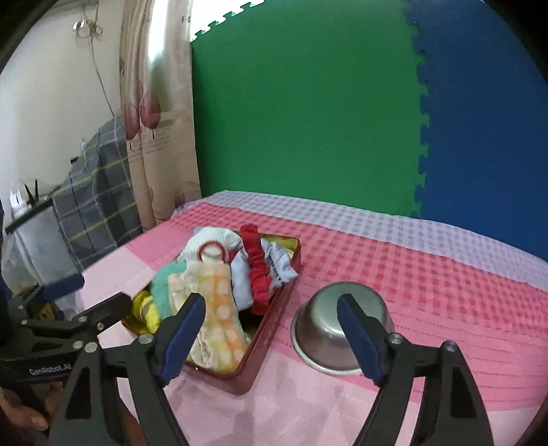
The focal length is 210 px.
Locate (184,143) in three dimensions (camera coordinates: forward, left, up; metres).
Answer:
(0.660, 0.305, 0.329)

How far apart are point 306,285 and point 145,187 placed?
0.634 m

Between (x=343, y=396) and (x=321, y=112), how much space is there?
57.2 cm

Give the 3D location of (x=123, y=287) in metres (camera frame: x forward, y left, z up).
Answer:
(0.322, 0.277, -0.097)

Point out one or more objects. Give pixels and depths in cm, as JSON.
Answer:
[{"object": "upside-down metal bowl", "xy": [328, 329], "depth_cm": 19.3}]

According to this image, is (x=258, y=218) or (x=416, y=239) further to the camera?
(x=258, y=218)

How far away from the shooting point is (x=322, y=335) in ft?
0.638

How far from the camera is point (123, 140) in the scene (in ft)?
2.357

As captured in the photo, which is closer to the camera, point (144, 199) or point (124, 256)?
point (124, 256)

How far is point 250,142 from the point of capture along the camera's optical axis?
0.628 meters

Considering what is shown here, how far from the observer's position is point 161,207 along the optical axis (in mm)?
681

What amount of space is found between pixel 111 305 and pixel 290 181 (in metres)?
0.571

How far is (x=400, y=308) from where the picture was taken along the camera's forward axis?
0.239 meters

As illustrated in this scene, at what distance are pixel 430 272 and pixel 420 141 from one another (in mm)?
303

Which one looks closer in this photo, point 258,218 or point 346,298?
point 346,298

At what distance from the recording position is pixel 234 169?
71.3 centimetres

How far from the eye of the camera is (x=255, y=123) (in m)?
0.584

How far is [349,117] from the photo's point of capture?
17.09 inches
